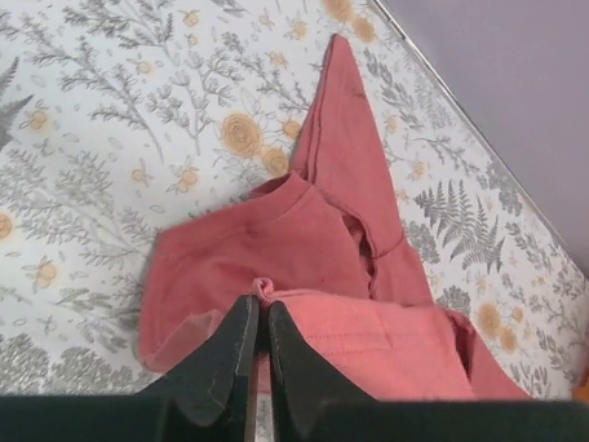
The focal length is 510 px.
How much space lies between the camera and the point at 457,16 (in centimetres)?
58.5

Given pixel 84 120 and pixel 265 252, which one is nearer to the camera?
pixel 84 120

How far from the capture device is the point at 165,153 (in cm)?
39.9

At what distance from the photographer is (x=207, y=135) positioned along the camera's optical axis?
423 millimetres

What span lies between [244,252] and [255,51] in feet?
0.626

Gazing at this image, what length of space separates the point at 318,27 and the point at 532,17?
226 mm

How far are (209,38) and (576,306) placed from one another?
1.930 ft

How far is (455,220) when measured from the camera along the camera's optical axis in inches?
23.01

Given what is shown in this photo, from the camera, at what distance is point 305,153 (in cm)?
46.7

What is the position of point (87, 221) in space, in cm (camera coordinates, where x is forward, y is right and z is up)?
(35.3, -14.8, 0.0)

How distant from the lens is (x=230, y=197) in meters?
0.424

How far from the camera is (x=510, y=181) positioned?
663 millimetres

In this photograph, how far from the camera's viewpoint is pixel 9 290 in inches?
12.45

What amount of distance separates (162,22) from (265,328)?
36.2 centimetres

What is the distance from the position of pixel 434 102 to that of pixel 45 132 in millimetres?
428

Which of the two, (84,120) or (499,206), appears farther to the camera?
(499,206)

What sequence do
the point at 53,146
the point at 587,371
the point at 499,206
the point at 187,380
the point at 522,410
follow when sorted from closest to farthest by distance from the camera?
the point at 522,410 < the point at 187,380 < the point at 53,146 < the point at 499,206 < the point at 587,371

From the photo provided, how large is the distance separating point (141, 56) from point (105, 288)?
7.35 inches

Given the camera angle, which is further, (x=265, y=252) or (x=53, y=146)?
(x=265, y=252)

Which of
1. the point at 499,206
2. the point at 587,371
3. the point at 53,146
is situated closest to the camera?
the point at 53,146

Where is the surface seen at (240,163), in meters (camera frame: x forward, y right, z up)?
(0.437, -0.046, 0.049)

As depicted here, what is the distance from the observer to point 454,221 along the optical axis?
22.93 inches

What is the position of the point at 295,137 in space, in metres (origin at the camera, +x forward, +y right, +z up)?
(0.476, 0.000, 0.077)
